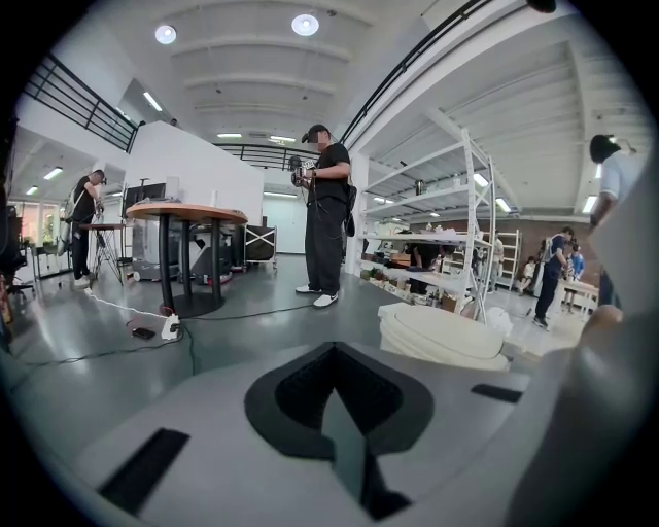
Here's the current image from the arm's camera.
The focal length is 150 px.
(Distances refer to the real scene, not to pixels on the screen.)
**How far is pixel column 471, row 198 from pixel column 323, row 211?**
Approx. 1.28 meters

**How far is pixel column 410, row 264 from pixel column 321, row 219?**
Approx. 1.74 meters

**How far is pixel column 366, row 232 from pixel column 231, row 324?**
Approx. 2.50 meters

